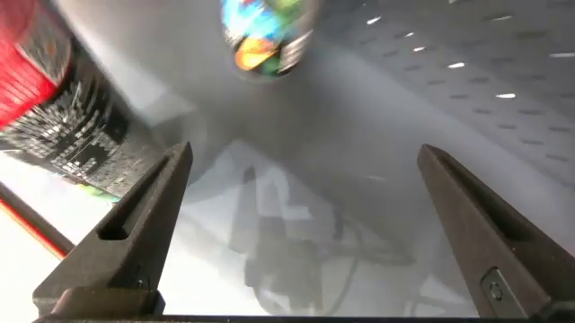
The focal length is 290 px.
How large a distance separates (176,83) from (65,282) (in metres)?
0.257

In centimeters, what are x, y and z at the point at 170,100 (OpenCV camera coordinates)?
(-11.2, -5.8, 28.2)

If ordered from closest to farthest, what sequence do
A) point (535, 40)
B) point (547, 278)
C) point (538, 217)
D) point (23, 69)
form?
point (547, 278) < point (23, 69) < point (535, 40) < point (538, 217)

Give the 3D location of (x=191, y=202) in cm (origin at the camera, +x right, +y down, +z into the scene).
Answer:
(-7.9, 3.5, 24.5)

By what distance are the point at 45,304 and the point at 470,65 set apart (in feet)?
1.041

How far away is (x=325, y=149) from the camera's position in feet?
0.930

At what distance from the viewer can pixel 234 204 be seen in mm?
249

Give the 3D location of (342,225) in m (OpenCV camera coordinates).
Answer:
(0.049, 0.056, 0.254)

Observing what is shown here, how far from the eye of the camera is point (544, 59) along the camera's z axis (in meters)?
0.221

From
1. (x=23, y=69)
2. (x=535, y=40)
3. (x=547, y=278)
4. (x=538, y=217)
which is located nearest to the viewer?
(x=547, y=278)

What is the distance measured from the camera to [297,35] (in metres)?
0.250

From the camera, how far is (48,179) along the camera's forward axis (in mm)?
230

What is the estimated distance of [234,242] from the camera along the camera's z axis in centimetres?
23.5

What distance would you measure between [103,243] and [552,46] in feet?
0.968

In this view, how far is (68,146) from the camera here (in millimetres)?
115

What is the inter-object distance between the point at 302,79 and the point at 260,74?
4.8cm

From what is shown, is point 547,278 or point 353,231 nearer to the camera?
point 547,278

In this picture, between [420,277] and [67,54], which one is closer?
[67,54]

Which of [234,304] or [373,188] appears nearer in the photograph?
[234,304]

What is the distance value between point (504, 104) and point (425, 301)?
191mm

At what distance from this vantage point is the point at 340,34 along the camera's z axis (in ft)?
1.081

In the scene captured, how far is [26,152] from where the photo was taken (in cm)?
10.6

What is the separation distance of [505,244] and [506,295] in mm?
13
